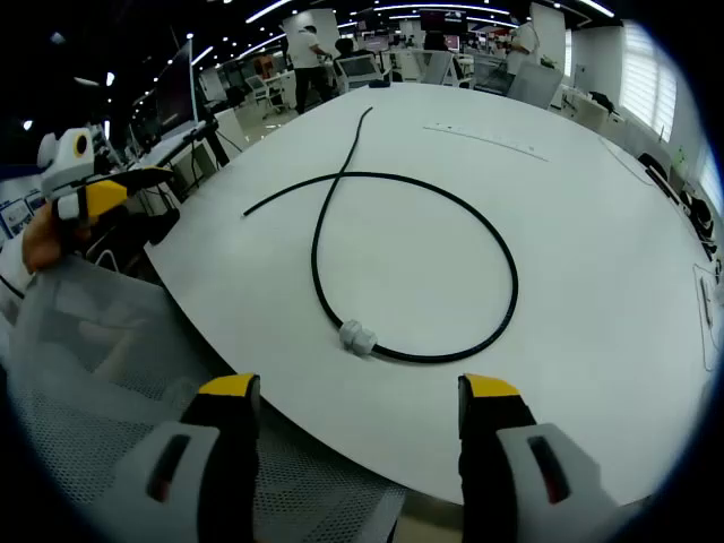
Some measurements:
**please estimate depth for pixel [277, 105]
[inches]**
135.5

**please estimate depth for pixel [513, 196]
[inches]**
11.3

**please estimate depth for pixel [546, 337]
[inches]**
6.8

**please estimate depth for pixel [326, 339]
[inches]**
8.4

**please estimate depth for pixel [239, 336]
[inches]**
9.0

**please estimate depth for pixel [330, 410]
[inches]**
6.9

